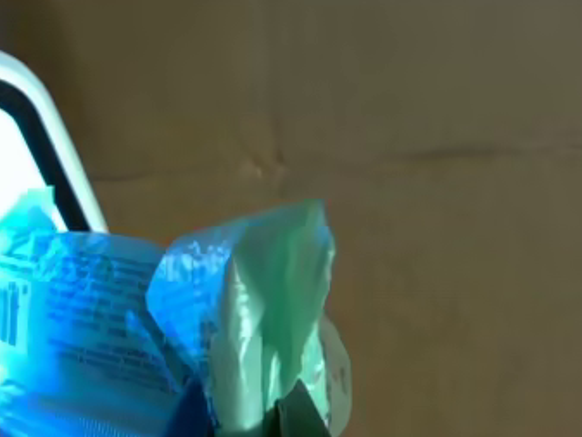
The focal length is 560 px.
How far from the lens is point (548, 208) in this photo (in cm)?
20.3

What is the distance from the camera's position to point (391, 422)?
0.995ft

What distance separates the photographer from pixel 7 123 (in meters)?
0.123

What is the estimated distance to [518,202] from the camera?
0.671ft

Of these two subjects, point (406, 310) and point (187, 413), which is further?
point (406, 310)

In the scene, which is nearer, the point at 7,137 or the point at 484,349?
the point at 7,137

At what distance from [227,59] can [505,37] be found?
0.089 metres

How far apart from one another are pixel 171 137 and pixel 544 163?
0.444 feet

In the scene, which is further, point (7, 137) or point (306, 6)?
point (306, 6)

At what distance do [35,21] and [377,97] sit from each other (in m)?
0.129

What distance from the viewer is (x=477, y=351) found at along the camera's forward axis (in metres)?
0.255

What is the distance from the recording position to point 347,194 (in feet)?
0.717

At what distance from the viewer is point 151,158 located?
229 mm

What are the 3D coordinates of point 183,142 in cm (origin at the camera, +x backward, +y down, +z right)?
(-22.0, -3.0, -4.3)

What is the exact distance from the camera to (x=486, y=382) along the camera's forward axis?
0.267 meters

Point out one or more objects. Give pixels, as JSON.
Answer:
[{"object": "blue-and-green packet", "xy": [128, 348]}]

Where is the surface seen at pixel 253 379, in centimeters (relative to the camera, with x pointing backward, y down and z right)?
(-7.9, 2.3, -0.5)
